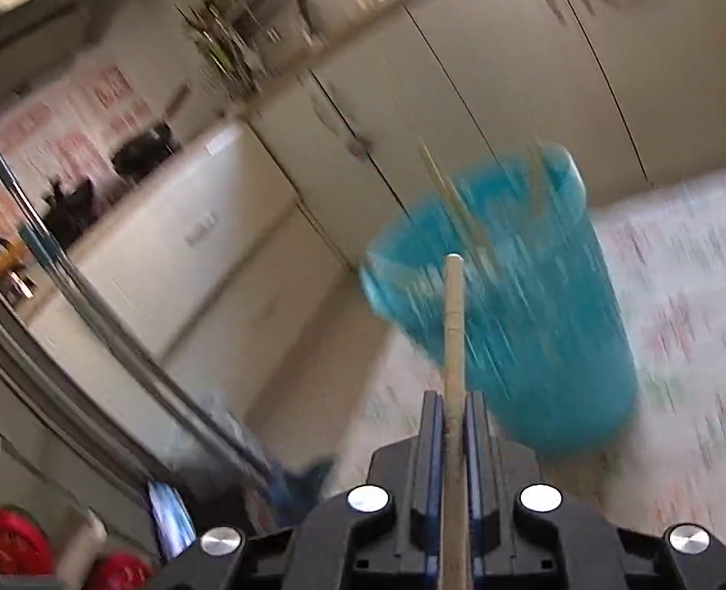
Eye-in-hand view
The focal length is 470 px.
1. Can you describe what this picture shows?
A blurry, tilted view of a kitchen-like room with pale cabinets, where a gripper is near a turquoise container with sticks in it on a patterned surface.
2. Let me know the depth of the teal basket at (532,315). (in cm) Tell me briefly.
Roughly 20.4 cm from the viewpoint.
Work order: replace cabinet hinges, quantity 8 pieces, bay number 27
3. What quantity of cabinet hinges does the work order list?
8 pieces
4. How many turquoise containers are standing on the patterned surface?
Just one
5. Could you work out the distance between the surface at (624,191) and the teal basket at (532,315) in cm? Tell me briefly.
approx 110.3 cm
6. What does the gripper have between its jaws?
It is holding a thin, light-brown stick.
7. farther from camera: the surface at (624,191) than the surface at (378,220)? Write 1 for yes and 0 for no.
0
